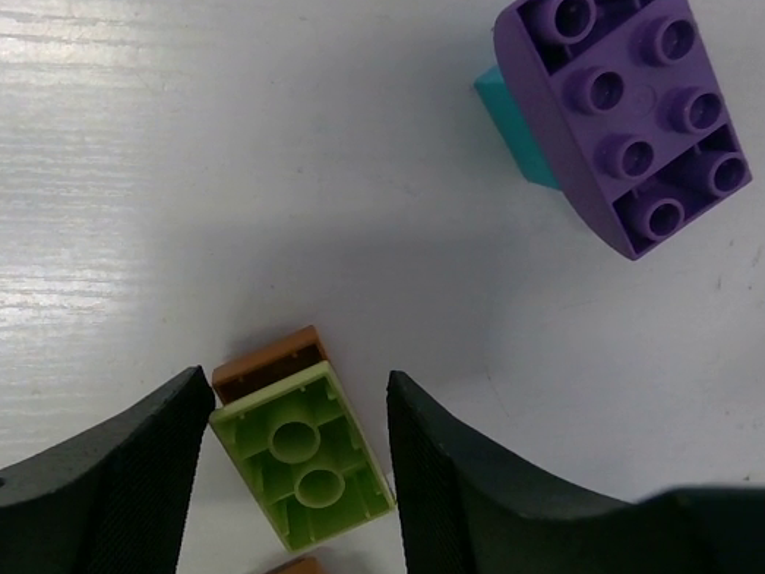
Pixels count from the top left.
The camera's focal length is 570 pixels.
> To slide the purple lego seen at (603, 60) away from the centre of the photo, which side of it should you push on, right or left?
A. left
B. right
A.
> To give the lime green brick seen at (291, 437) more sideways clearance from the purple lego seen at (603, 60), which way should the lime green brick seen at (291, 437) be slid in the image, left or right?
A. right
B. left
B.
